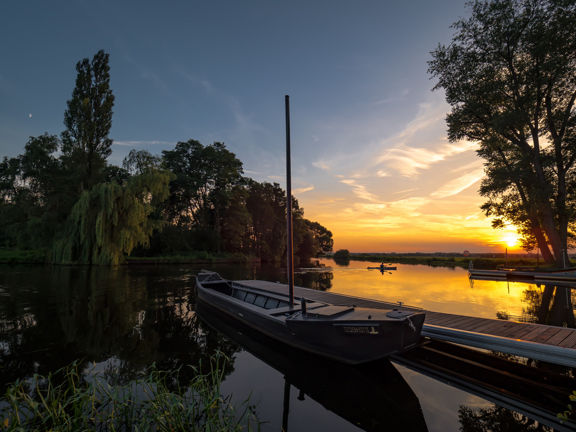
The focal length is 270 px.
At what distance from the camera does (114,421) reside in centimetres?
292

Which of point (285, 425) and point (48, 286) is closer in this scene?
point (285, 425)

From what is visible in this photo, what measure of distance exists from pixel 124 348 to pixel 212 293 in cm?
358

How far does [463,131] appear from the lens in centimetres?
2262

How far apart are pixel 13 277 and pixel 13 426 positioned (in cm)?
2076

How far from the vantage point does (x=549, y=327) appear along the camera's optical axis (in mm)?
5785

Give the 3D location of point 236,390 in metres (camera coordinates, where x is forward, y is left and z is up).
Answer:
(4.43, 0.84, -2.84)

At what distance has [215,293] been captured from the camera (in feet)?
30.5

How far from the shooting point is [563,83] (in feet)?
61.7

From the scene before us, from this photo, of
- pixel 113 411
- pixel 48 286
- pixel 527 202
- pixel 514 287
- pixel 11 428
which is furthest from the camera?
pixel 527 202

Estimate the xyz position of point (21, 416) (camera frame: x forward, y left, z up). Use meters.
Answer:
(3.57, 3.48, -2.62)

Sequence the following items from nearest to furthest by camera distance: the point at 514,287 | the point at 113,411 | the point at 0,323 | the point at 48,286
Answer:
the point at 113,411, the point at 0,323, the point at 48,286, the point at 514,287

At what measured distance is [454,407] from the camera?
12.9 ft

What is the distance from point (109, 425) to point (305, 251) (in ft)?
203

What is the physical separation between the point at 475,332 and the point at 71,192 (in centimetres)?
3675

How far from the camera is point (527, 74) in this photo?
18453mm

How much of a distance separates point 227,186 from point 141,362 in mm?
39373

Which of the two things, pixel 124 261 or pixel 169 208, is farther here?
pixel 169 208

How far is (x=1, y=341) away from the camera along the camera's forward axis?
20.3 feet

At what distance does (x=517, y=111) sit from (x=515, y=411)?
20.7 meters

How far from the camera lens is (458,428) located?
11.4ft

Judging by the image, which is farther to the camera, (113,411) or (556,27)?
(556,27)

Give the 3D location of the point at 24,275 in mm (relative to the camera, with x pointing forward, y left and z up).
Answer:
(17328, 16778, -3803)
